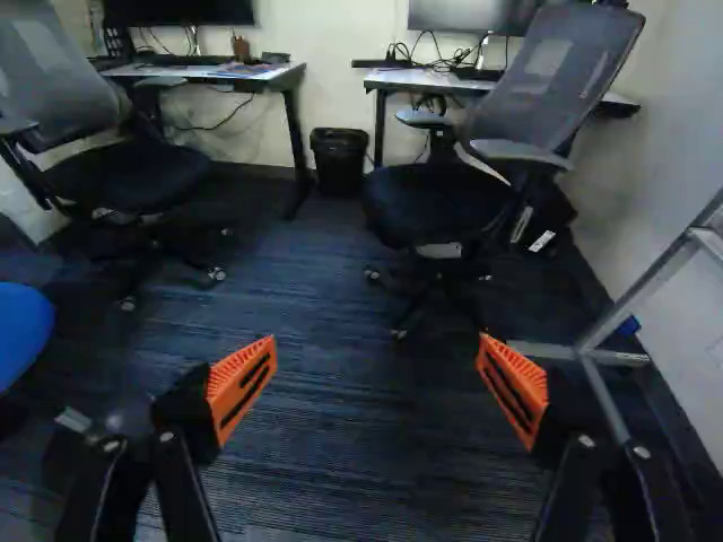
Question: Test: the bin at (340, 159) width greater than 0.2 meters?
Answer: yes

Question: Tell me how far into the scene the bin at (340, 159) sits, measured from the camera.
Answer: 1.75 meters

